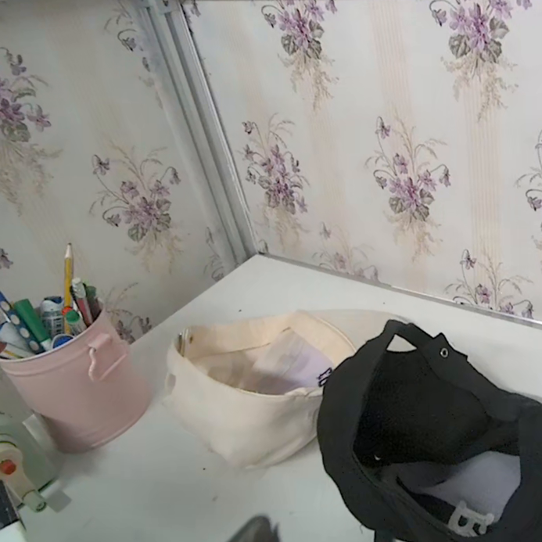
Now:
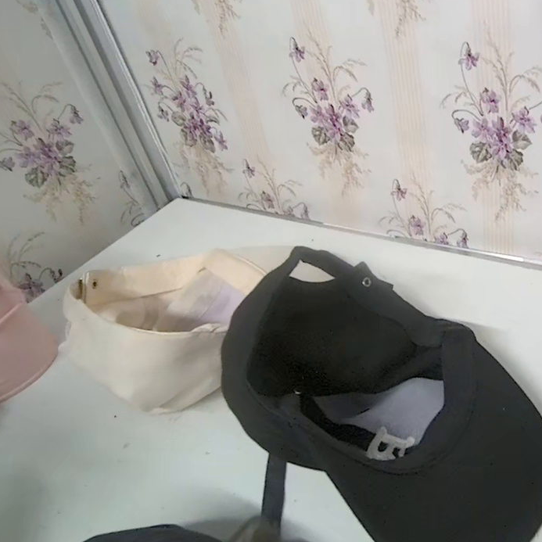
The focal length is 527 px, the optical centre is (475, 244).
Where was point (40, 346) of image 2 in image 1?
[135, 394]
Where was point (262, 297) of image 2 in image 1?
[362, 369]
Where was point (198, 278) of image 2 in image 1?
[281, 337]
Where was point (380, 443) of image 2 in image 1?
[460, 517]
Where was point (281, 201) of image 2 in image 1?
[353, 263]
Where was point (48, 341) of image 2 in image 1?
[142, 390]
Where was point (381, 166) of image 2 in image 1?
[452, 237]
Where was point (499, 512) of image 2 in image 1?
out of view
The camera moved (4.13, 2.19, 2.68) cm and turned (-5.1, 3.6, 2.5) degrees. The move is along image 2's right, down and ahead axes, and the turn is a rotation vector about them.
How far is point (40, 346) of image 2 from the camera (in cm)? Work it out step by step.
In image 1: (135, 394)
Lens distortion: small, but non-square pixels can throw off triangulation
Depth by eye ≈ 51.3 cm
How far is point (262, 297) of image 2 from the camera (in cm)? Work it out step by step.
In image 1: (362, 369)
Lens distortion: small, but non-square pixels can throw off triangulation
Depth by eye ≈ 36.2 cm
